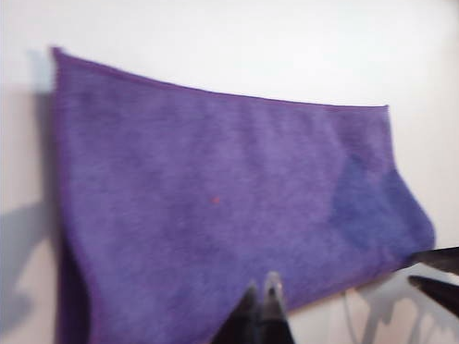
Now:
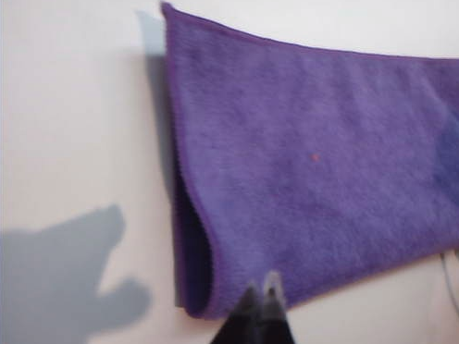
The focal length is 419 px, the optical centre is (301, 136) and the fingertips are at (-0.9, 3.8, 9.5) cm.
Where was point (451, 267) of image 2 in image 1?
[351, 304]
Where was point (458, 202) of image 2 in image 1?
[350, 240]
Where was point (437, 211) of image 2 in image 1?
[330, 249]
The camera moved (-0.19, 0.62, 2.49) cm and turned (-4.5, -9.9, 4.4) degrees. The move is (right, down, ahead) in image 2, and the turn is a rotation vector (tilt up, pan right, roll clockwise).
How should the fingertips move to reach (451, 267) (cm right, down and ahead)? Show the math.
In image 1: (351, 304)
Lens distortion: small, but the parallax is too slight for a reliable depth
Depth by eye ≈ 32.2 cm
Right of the camera = (x - centre x) · depth / focal length = (451 - 301) · 32.2 / 419 = 11.5 cm
Down from the camera = (y - centre y) · depth / focal length = (267 - 136) · 32.2 / 419 = 10.1 cm
Offset = (right, down, depth) - fingertips = (11.5, 10.1, 32.2) - (-0.9, 3.8, 9.5) = (12.4, 6.3, 22.7) cm
Between the fingers? no
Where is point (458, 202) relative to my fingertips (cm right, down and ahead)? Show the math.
In image 1: (350, 240)
Lens distortion: too large to triangulate
Depth by eye ≈ 31.9 cm
Right of the camera = (x - centre x) · depth / focal length = (458 - 301) · 31.9 / 419 = 12.0 cm
Down from the camera = (y - centre y) · depth / focal length = (202 - 136) · 31.9 / 419 = 5.0 cm
Offset = (right, down, depth) - fingertips = (12.0, 5.0, 31.9) - (-0.9, 3.8, 9.5) = (12.9, 1.2, 22.4) cm
Between the fingers? no
